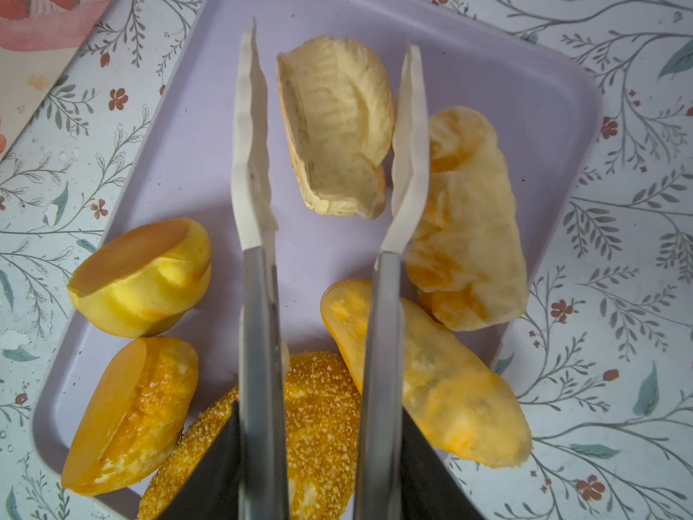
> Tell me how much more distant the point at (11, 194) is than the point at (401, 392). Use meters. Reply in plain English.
Along the viewing axis, the point at (11, 194) lies beyond the point at (401, 392) by 0.13 meters.
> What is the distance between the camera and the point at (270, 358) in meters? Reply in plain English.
From where the picture was taken, the point at (270, 358) is about 0.08 meters away.
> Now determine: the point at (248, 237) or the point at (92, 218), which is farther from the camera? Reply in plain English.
Comparing the point at (92, 218) and the point at (248, 237), the more distant object is the point at (92, 218).
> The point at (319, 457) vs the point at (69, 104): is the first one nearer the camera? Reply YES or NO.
YES.
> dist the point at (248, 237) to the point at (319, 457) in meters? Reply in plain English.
From the point at (248, 237) to the point at (319, 457) it is 0.13 meters.
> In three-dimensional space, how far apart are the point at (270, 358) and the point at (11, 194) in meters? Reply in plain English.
Straight-line distance, the point at (270, 358) to the point at (11, 194): 0.29 meters.
